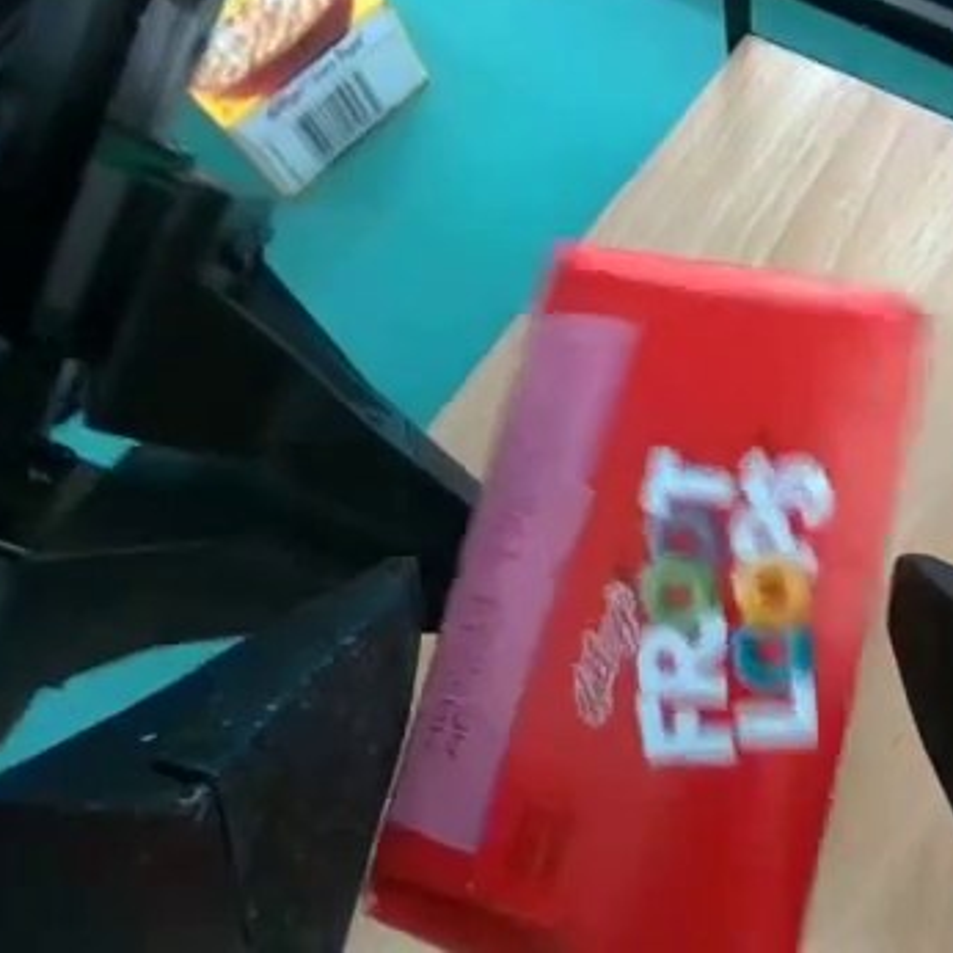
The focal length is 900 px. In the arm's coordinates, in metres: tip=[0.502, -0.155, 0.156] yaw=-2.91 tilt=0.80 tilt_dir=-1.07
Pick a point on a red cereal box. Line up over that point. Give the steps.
Red cereal box: pixel (612, 802)
Going straight down, the gripper lands at: (680, 608)
Error right in the picture: about -0.003 m
Error up in the picture: about -0.023 m
Picture right, in the arm's axes = (cos(yaw), sin(yaw)) = (cos(-2.91), sin(-2.91)) = (-0.973, -0.230)
Picture up, in the arm's axes = (-sin(yaw), cos(yaw)) = (0.230, -0.973)
Move = error right * picture right + error up * picture up = -0.003 * (-0.973, -0.230) + (-0.023) * (0.230, -0.973) = (-0.002, 0.023) m
Goal = tip + move = (0.502, -0.155) + (-0.002, 0.023) = (0.500, -0.132) m
Length of the move = sqrt((-0.002)^2 + 0.023^2) = 0.023 m
Lined up already (within 0.02 m)? 0.023 >= 0.02, so no
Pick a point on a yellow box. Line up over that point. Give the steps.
Yellow box: pixel (307, 72)
Going straight down, the gripper lands at: (680, 608)
Error right in the picture: about -0.132 m
Error up in the picture: about 0.206 m
Picture right, in the arm's axes = (cos(yaw), sin(yaw)) = (cos(-2.91), sin(-2.91)) = (-0.973, -0.230)
Picture up, in the arm's axes = (-sin(yaw), cos(yaw)) = (0.230, -0.973)
Move = error right * picture right + error up * picture up = -0.132 * (-0.973, -0.230) + 0.206 * (0.230, -0.973) = (0.176, -0.170) m
Goal = tip + move = (0.502, -0.155) + (0.176, -0.170) = (0.678, -0.325) m
Length of the move = sqrt(0.176^2 + (-0.170)^2) = 0.245 m
Lined up already (within 0.02 m)? 0.245 >= 0.02, so no
